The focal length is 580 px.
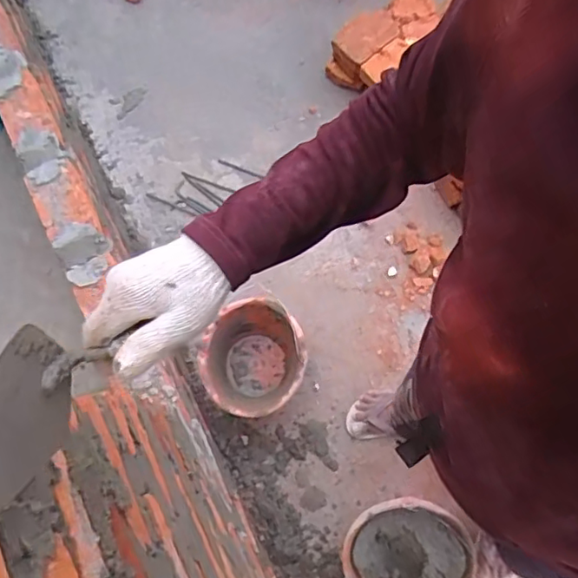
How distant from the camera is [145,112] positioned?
1.584 meters

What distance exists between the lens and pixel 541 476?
1.087 feet

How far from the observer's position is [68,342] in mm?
1512

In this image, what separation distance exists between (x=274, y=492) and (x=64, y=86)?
1.213 metres

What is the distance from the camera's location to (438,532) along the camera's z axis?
118.5cm

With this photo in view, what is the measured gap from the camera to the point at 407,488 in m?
1.303

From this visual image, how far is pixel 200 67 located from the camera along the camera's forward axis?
5.309 ft

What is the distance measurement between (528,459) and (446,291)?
0.111m

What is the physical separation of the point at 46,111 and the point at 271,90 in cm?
59.6

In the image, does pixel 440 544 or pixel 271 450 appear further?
pixel 271 450

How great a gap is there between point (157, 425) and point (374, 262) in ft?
2.448

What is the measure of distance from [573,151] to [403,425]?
2.251 ft

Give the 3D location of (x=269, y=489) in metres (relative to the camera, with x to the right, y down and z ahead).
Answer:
(-0.045, 0.463, 1.334)

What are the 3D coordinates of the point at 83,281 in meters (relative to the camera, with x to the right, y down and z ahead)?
(-0.421, -0.015, 1.186)

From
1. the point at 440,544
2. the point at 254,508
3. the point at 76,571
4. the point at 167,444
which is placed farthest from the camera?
the point at 254,508

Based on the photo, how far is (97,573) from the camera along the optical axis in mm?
477

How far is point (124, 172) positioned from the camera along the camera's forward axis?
154.3 cm

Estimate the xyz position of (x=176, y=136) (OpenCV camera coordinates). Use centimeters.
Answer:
(-30.3, -41.1, 156.1)

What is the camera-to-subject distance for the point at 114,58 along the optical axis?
1.617 meters

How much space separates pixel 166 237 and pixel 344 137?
110.6cm

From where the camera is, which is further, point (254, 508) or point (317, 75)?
point (317, 75)

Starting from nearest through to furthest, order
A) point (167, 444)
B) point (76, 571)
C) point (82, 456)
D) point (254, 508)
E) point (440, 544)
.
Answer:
point (76, 571), point (82, 456), point (167, 444), point (440, 544), point (254, 508)

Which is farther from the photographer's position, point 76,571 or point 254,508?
point 254,508
